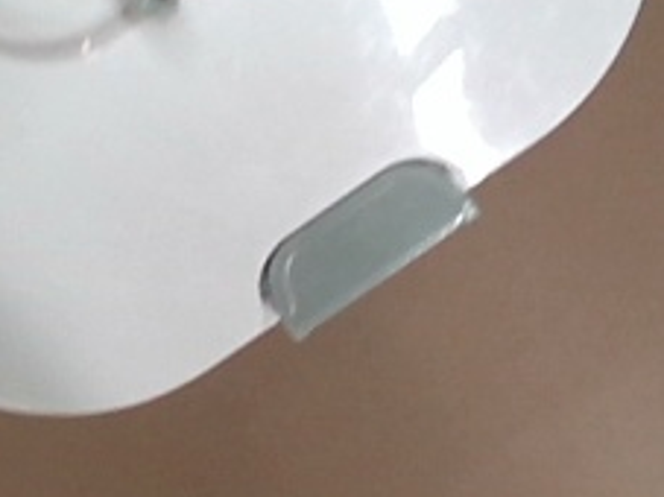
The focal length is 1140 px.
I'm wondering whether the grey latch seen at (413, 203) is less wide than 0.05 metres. Yes.
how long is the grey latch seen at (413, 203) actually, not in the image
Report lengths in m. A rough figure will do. 0.06 metres.
